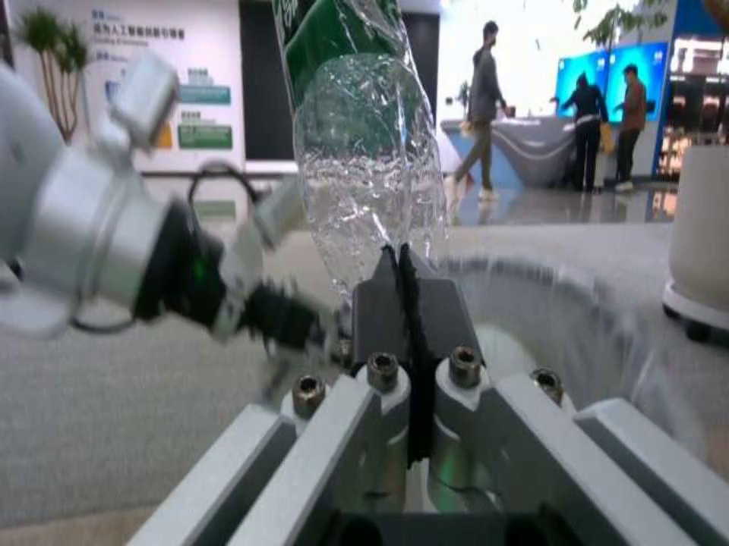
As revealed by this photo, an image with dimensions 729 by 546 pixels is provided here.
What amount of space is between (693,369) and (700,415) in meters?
0.24

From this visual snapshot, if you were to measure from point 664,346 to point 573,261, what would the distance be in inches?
34.77

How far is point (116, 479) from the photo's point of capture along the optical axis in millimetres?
732

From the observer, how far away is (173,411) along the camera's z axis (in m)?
0.92

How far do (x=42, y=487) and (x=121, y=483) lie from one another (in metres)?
0.14

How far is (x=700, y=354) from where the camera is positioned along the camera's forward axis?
1113 mm

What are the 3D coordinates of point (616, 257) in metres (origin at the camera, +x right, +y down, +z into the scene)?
(1.457, -0.063, 2.113)

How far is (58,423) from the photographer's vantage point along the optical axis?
0.87 metres

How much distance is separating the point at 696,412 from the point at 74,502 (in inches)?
52.73

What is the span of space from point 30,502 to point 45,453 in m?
0.13

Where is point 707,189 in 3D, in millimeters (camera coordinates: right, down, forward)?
(1059, -191, 1128)

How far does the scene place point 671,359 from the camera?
1.08 m

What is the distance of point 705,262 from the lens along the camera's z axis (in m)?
1.16

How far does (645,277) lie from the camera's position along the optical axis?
1774 millimetres

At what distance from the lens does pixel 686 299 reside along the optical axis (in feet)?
4.01

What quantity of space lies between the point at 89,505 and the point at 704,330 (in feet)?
5.68

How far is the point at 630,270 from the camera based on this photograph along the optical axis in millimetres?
1873

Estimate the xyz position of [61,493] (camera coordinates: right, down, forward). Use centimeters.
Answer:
(-58.6, 32.2, 70.4)
